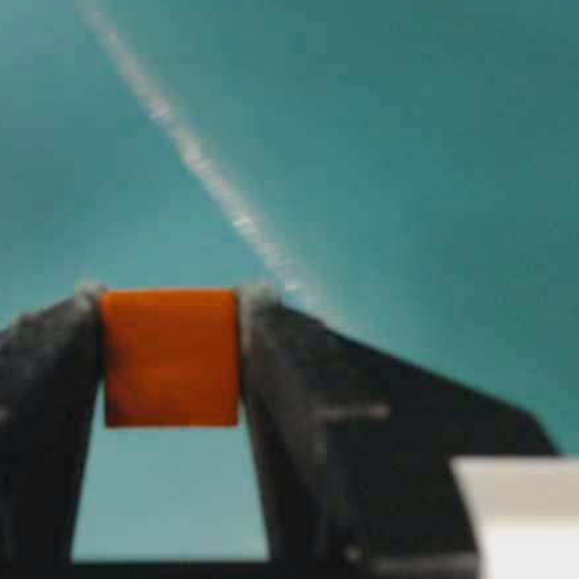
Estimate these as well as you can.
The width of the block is 2.3 cm.
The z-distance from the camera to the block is 15.0 cm.
